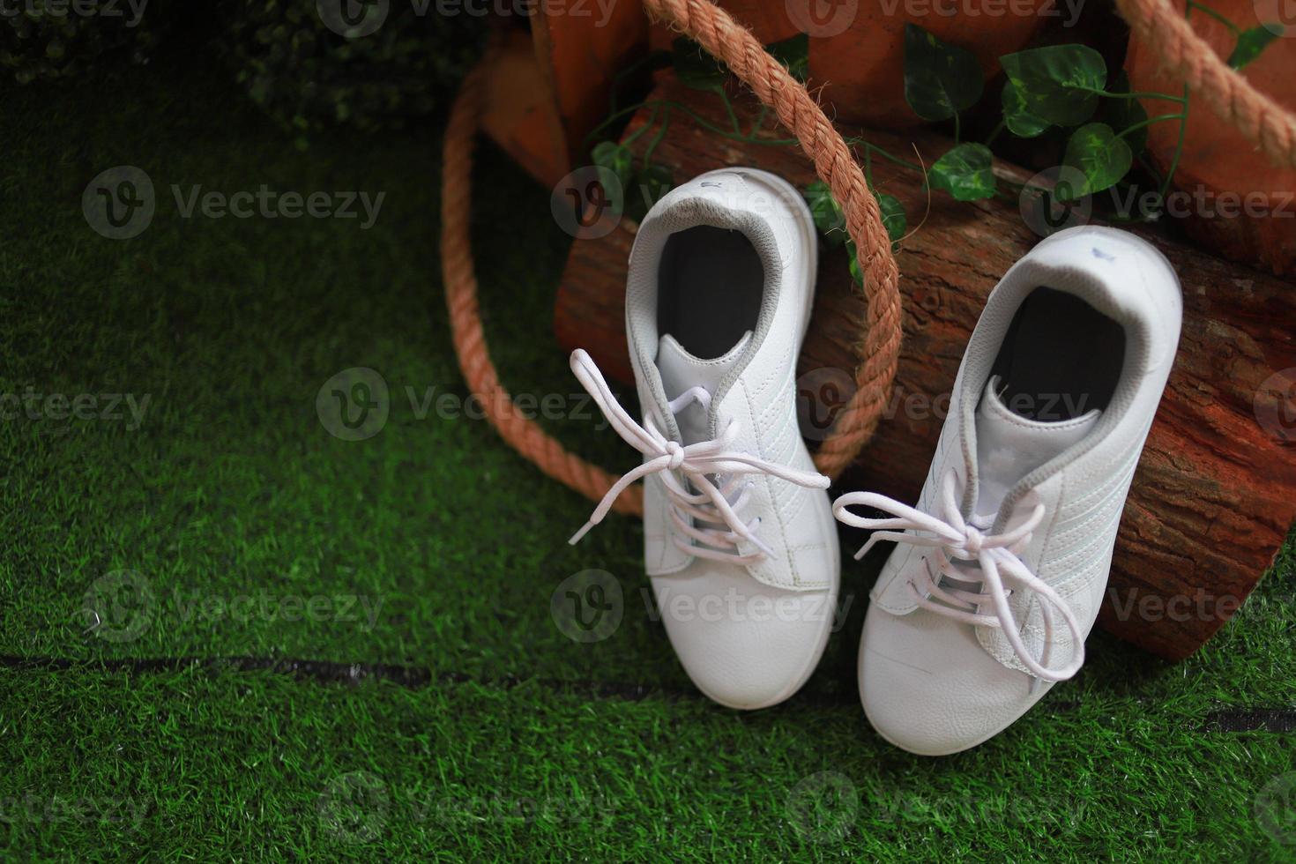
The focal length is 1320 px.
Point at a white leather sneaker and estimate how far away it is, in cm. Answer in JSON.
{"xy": [727, 433], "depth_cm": 63.2}
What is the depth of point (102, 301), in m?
0.787
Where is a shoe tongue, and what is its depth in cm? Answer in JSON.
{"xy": [1016, 446], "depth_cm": 60.9}
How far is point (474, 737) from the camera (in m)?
0.706
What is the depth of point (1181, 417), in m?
0.638
